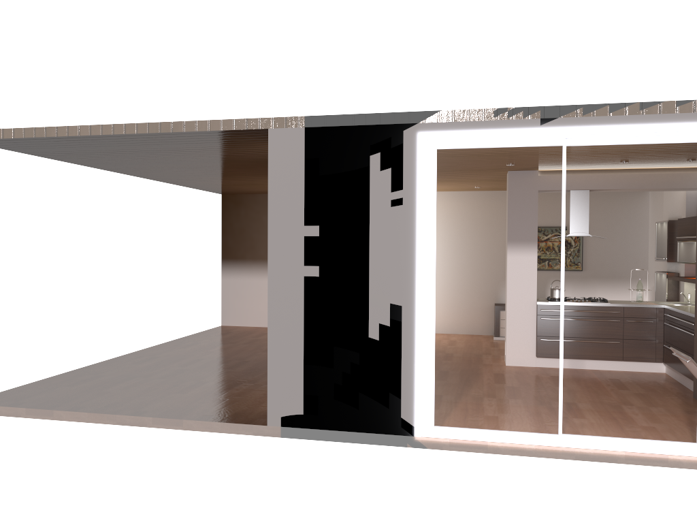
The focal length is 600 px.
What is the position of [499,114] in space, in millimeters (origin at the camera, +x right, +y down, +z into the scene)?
(1253, -1219, 5016)

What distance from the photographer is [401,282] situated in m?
5.22

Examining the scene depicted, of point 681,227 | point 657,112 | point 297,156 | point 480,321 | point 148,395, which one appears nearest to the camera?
point 657,112

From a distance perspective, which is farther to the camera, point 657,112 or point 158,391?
point 158,391

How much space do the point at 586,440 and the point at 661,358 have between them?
3.62 metres

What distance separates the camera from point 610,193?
10.8m

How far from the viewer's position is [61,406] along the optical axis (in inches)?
242

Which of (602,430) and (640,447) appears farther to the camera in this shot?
(602,430)

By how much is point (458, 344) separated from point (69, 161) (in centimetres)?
656

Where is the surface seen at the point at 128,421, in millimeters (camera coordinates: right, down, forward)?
(-2114, 1544, 5813)

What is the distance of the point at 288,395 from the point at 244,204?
7402 mm

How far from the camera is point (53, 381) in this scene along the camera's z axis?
728 centimetres

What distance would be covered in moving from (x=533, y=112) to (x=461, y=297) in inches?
266

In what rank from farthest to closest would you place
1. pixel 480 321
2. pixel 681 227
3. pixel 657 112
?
pixel 480 321
pixel 681 227
pixel 657 112

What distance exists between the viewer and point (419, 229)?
5.18 meters

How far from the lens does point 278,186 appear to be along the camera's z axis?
544 centimetres

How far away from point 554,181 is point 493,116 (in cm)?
357

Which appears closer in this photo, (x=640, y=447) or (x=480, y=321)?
(x=640, y=447)

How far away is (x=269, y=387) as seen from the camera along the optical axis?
550cm

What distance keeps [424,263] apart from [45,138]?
3.98 m

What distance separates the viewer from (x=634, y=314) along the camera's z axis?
797 cm

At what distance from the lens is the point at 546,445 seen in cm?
500

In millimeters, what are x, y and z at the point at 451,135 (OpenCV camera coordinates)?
(872, -1063, 5107)
